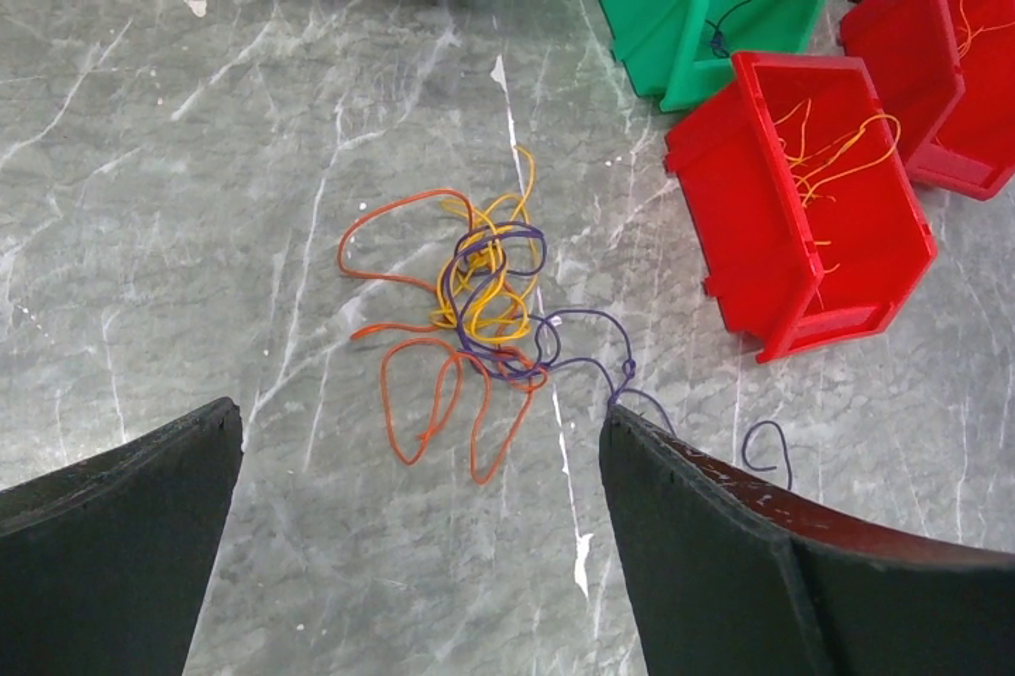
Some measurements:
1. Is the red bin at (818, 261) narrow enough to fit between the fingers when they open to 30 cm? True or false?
true
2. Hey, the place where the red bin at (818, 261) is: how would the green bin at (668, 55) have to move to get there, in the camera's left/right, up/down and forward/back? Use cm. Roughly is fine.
6 cm to the right, then 14 cm down, then 5 cm back
